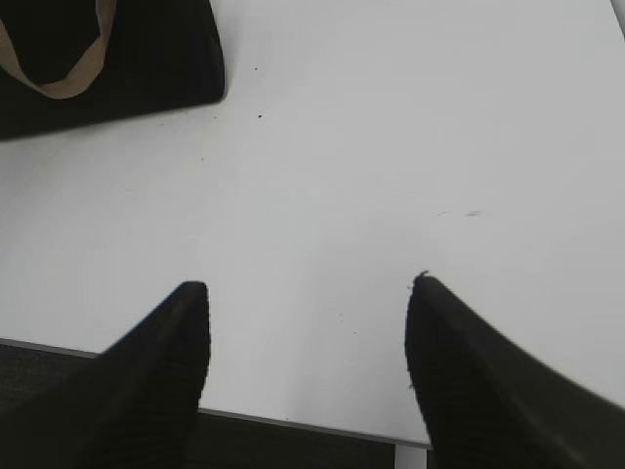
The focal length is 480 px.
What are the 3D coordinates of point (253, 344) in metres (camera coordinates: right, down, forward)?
(-0.043, 0.090, 0.340)

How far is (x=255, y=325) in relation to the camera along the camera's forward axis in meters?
0.35

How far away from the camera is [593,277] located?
364mm

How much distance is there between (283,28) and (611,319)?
42.1cm

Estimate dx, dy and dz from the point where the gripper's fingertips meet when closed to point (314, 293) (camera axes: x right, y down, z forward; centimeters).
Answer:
(0.1, 3.2, 23.9)

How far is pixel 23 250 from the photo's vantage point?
1.268 feet

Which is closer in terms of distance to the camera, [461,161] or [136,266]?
[136,266]

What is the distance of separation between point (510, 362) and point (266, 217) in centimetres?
32.6

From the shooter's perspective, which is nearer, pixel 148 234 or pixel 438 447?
pixel 438 447

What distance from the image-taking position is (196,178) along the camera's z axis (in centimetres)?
42.3

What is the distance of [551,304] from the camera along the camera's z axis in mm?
352

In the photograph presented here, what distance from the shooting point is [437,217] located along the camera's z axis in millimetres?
395

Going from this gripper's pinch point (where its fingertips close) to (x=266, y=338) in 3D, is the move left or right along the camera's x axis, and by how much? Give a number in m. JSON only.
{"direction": "left", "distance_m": 0.033}

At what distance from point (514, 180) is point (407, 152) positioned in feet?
0.31

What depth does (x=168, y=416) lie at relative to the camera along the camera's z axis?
0.09 m

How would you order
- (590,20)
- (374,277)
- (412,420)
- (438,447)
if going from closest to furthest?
1. (438,447)
2. (412,420)
3. (374,277)
4. (590,20)

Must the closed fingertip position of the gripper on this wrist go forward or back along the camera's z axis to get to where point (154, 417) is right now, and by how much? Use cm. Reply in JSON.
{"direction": "back", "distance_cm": 3.9}

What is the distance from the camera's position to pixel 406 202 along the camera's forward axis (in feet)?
1.32

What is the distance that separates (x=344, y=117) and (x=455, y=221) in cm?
14.8

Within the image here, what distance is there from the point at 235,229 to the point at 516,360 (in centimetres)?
32.6

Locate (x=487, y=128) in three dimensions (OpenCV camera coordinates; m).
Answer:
(0.161, -0.082, 0.447)

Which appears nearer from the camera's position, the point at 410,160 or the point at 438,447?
the point at 438,447

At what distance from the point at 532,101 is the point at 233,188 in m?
0.30

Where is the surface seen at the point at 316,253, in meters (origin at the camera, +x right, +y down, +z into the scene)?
(0.002, 0.029, 0.379)

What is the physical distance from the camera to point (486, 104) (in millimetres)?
465

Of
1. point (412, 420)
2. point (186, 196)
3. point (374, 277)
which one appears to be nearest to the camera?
point (412, 420)

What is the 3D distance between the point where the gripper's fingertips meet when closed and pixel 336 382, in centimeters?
22.2
